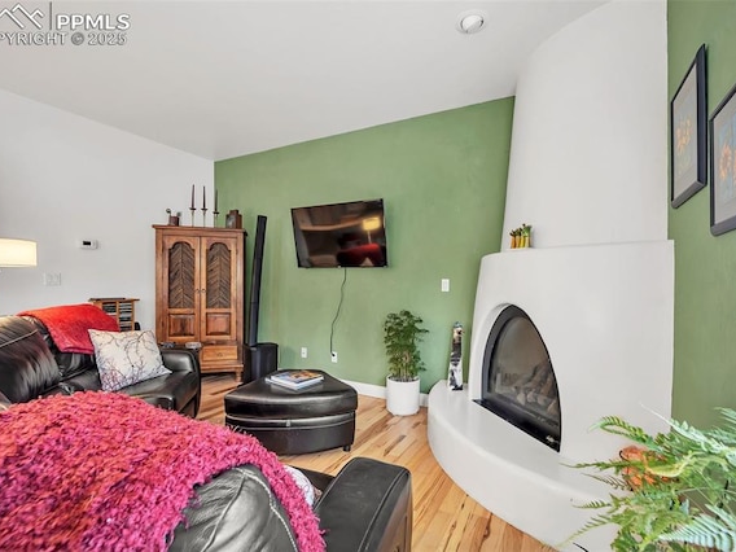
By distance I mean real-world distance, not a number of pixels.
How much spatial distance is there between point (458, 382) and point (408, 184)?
1.76 meters

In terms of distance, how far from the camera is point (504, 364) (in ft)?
7.76

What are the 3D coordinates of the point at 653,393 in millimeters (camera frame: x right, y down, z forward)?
(1204, 494, 1481)

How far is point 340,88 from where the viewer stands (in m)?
2.84

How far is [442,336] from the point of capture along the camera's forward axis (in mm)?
3118

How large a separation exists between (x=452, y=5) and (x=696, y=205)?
5.14 ft

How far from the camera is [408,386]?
2975 mm

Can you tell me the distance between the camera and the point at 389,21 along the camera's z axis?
209 centimetres

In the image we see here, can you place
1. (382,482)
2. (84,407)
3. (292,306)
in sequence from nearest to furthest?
(84,407), (382,482), (292,306)

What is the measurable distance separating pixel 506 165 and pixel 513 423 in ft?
6.30

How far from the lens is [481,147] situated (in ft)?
9.75

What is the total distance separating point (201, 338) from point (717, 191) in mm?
4095

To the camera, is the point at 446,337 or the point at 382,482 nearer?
the point at 382,482

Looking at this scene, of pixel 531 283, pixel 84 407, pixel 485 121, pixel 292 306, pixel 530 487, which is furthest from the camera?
pixel 292 306

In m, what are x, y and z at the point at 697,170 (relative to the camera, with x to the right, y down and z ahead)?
(1.16, -0.37, 1.23)

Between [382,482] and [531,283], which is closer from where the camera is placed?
[382,482]

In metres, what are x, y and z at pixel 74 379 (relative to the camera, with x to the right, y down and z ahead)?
(-1.76, 0.62, 2.26)

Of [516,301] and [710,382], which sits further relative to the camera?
[516,301]

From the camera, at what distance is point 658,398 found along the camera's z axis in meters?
1.47

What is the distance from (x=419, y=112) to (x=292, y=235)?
1.84 metres

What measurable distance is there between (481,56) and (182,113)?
2.62 m

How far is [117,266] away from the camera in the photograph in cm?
389

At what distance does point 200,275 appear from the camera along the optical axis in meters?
3.92
